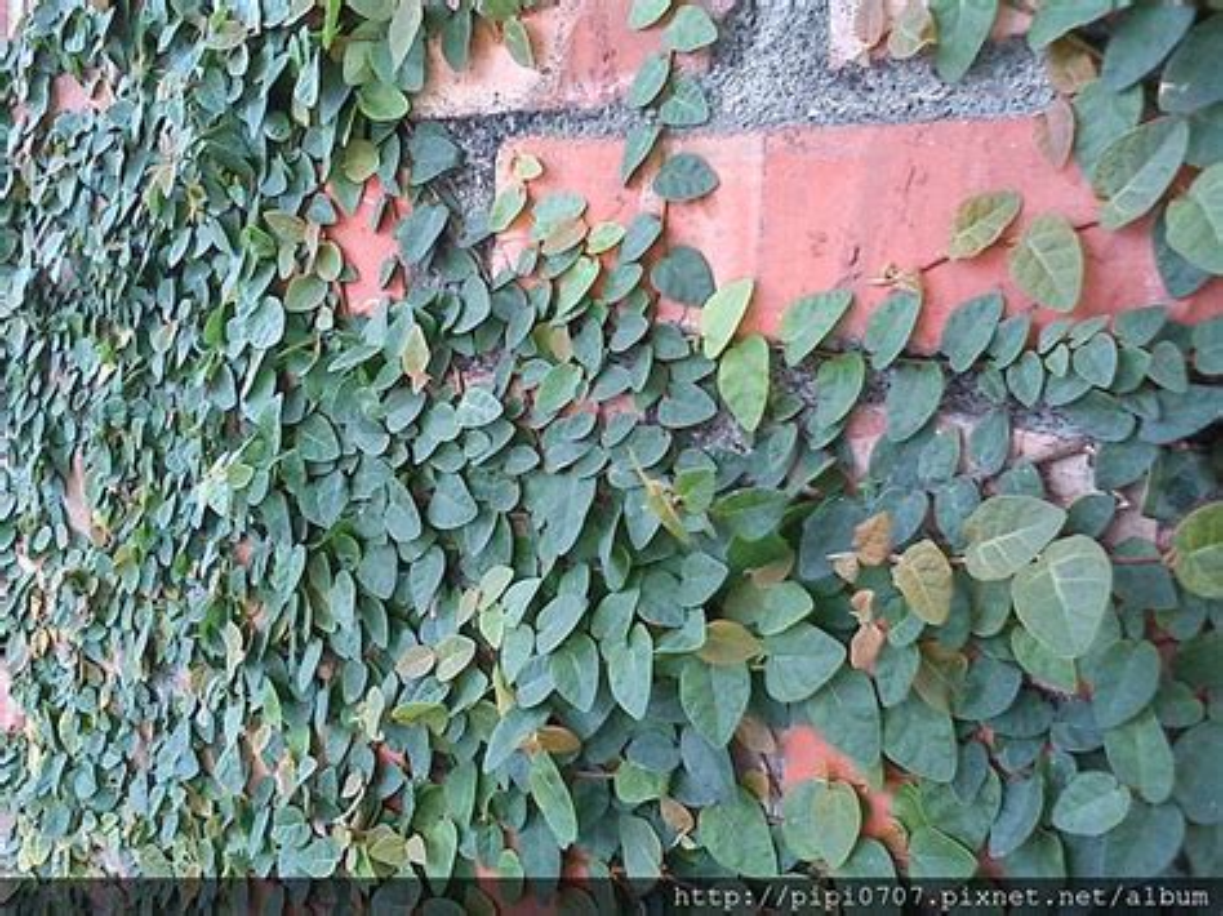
### I'd like to know the distance between the dry leaf near (1056, 132) and the red brick near (842, 770). (Unit: cm) A rough figure will do. Digits only.
20

### What is the distance between the camera and the red brick near (842, 770), in cm? A rough figure will do. Digits only.
56

### Please tell me the depth of the green leaf near (1064, 594) as seen from the camera. (Unit: cm) A rough figure will do. Digits only.
51

### Give me the range from the camera to the dry leaf near (1056, 132). (Unit: cm) A rough figure will do. Digits only.
52

### Work out how far the point at (1206, 187) is from the camera's viewpoint. (Unit: cm) A rough figure will do. Digits only.
49

### i need the depth for the point at (955, 558)
(Unit: cm) A rough figure will do. Digits only.
53

### How far is the point at (1206, 187) away from the green leaf near (1064, 594), in cm? A rough figure will do. Digits only.
11

### How far back from the lens is the point at (790, 215), in cm? A rough figure will do. Digits only.
56

